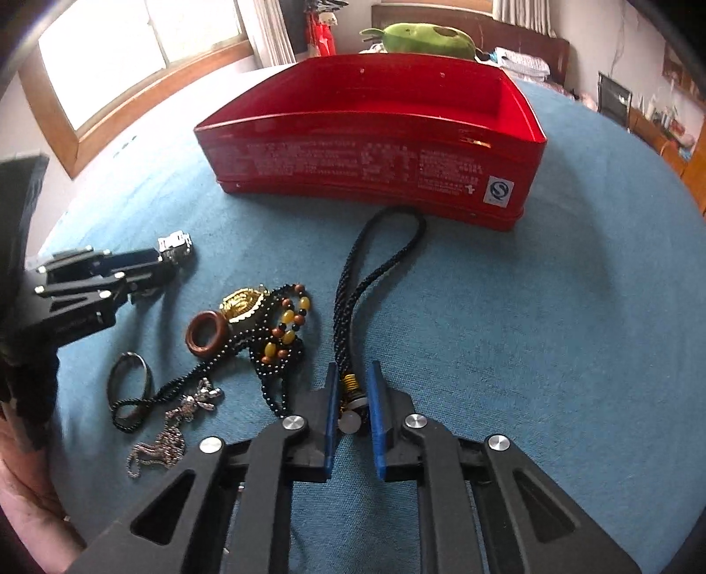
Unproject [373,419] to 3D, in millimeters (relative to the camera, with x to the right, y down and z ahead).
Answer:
(6, 38, 80)

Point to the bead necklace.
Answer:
(278, 336)

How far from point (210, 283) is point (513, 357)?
182mm

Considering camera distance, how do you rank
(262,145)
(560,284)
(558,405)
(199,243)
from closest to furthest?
(558,405) < (560,284) < (262,145) < (199,243)

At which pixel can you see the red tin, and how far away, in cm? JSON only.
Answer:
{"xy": [375, 146], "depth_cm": 13.3}

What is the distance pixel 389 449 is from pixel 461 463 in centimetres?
2.1

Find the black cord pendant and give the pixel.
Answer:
(343, 320)

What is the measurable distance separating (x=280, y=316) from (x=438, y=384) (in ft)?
0.285

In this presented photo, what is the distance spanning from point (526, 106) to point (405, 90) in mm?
189

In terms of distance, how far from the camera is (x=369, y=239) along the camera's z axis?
0.159 meters

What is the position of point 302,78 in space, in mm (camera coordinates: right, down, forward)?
(-64, -280, 251)

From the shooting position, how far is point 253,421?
11.6 centimetres

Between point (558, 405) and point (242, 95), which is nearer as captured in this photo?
point (558, 405)

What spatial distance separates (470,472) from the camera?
6.0 centimetres

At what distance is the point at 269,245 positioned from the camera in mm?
167

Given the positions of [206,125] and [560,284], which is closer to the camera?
[560,284]

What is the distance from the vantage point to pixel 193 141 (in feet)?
0.979

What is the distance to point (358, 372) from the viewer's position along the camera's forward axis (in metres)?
0.123

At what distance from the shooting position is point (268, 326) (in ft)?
0.451

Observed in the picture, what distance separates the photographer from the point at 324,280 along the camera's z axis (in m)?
0.149
